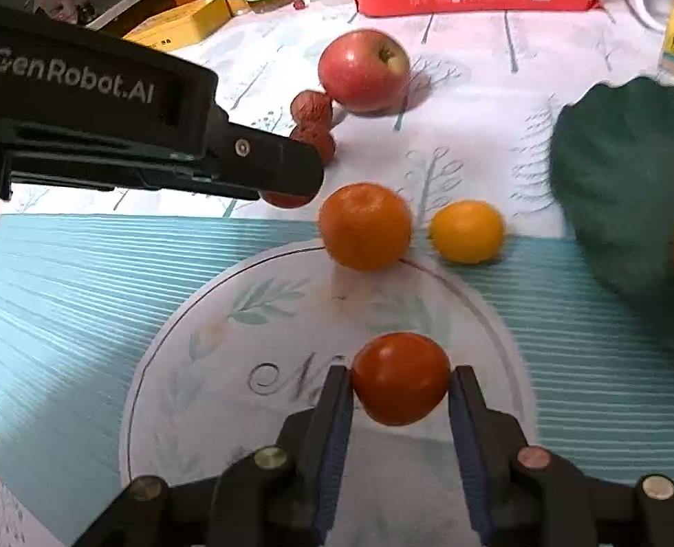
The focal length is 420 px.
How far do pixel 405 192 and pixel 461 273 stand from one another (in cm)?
6.7

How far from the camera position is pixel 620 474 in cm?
12.4

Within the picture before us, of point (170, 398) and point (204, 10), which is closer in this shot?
point (170, 398)

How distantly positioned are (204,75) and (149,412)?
0.182 meters

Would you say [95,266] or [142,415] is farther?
[95,266]

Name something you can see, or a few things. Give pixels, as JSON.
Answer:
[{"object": "red fruit", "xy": [283, 201]}]

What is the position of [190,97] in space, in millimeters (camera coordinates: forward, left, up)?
(73, 29, 33)

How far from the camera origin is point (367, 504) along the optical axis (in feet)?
0.488

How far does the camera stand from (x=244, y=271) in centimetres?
23.7

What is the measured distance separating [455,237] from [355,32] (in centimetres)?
18.0

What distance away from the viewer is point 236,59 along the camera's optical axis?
445 mm

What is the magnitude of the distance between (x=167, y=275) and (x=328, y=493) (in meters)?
0.207

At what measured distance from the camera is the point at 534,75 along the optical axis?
0.949ft

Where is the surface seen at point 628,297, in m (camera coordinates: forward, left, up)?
(0.138, -0.116, -0.010)

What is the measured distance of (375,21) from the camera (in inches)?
16.59

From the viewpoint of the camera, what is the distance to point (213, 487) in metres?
0.076

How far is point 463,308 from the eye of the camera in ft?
0.617

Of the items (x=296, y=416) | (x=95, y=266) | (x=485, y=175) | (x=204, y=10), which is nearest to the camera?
(x=296, y=416)
